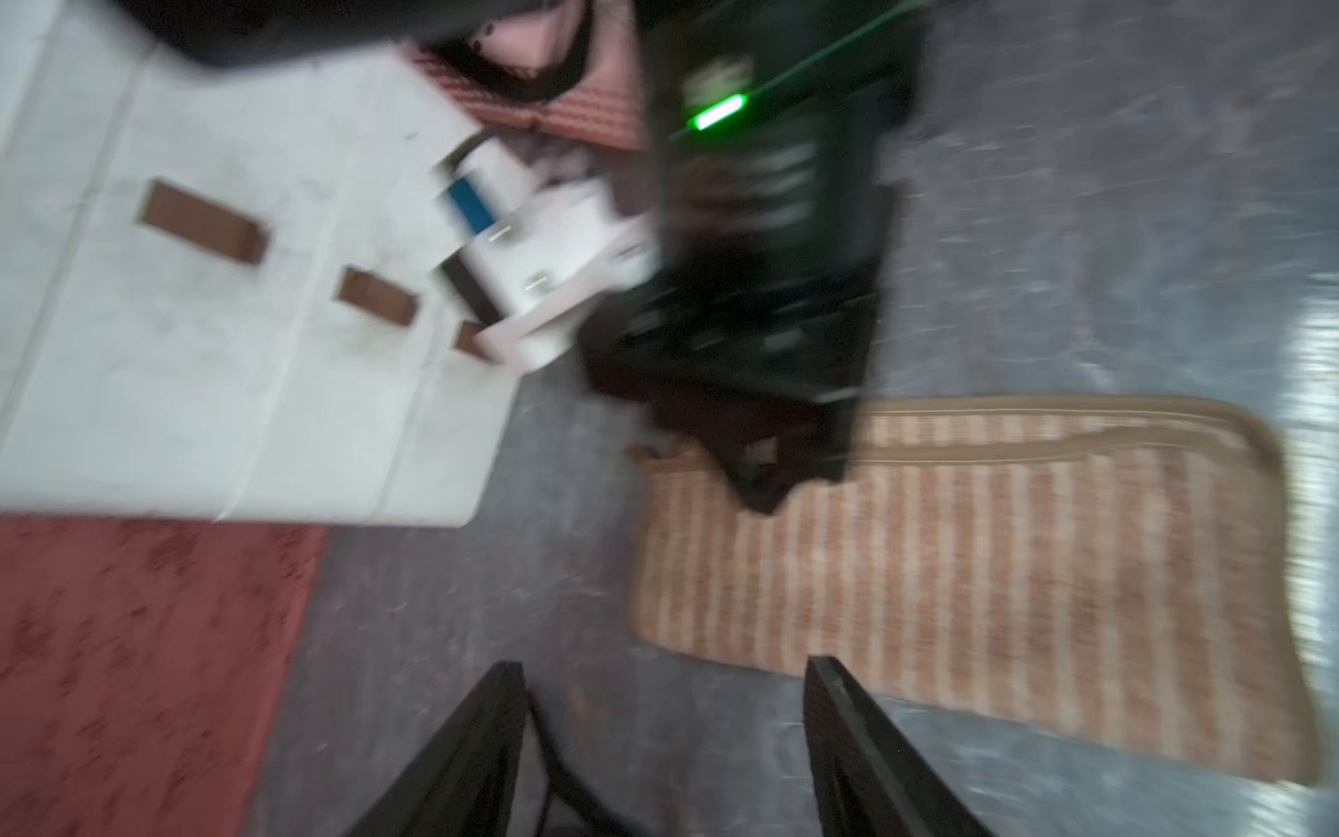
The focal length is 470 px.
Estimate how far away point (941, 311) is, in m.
0.23
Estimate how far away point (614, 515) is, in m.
0.31
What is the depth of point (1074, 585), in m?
0.19
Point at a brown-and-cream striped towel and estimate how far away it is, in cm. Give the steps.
Position in the image: (1034, 568)
Opposite edges: (962, 709), (1030, 397)
Size in the image = √((1030 − 962)² + (709 − 397)²) = 319 px
True size ≈ 13.0 cm
Depth = focal length × true size ÷ size in the image = 470 × 13.0 ÷ 319 = 19.2 cm
